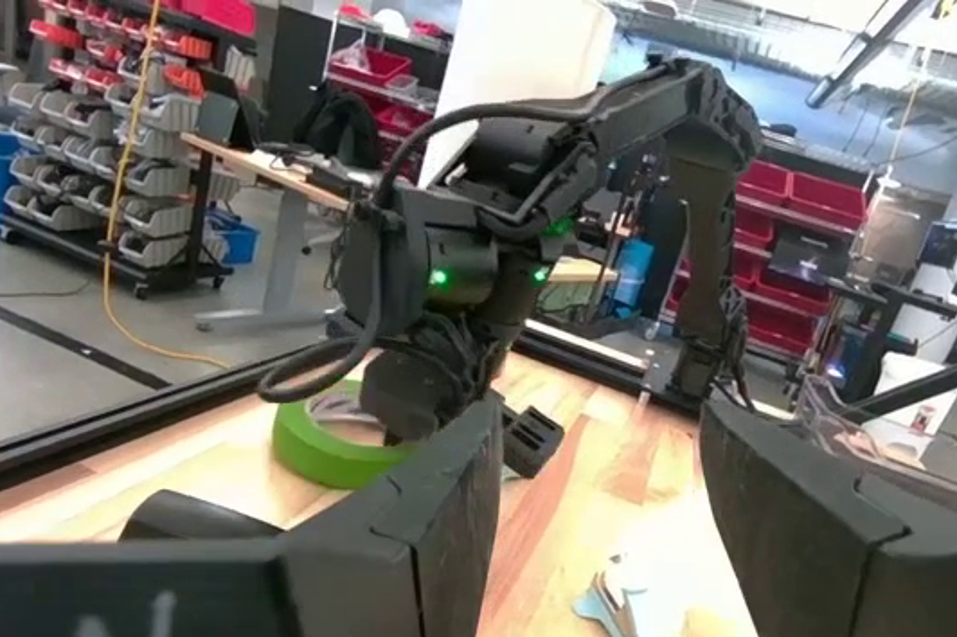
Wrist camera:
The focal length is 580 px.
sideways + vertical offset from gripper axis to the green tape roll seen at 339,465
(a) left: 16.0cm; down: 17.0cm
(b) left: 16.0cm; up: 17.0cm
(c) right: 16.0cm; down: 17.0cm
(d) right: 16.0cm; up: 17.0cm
(a)

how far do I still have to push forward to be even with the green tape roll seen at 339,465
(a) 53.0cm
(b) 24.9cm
(b)

